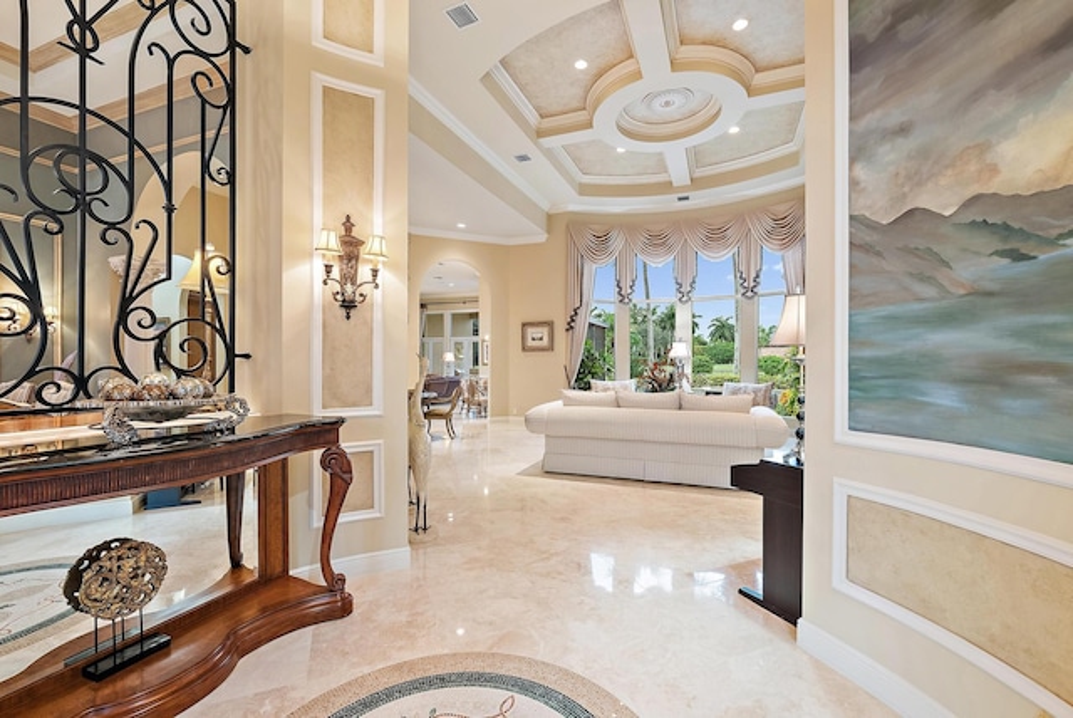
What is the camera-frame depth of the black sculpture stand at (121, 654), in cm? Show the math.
Opposite edges: (84, 677), (169, 635)
Real size parallel to the image plane ≈ 33.7 cm
Size in the image = √((169 - 84)² + (677 - 635)²) = 95 px
Focal length ≈ 500 px
Depth = focal length · real size / size in the image = 500 · 33.7 / 95 = 177.4 cm
